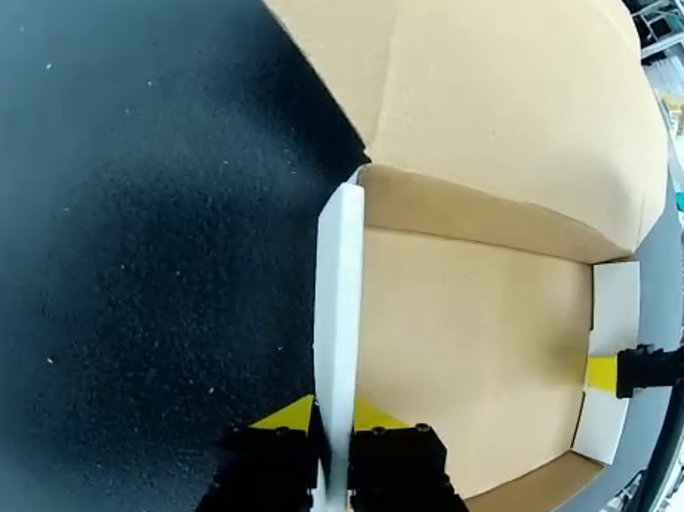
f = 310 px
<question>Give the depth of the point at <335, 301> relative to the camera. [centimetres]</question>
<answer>7.8 centimetres.</answer>
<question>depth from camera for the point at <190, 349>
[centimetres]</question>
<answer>9.3 centimetres.</answer>
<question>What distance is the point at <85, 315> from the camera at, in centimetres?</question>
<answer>8.2 centimetres.</answer>
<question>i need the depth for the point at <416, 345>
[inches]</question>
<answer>4.5 inches.</answer>
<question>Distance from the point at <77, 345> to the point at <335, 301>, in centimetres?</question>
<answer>9.6 centimetres.</answer>
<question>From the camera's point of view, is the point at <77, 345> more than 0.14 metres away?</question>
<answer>No.</answer>
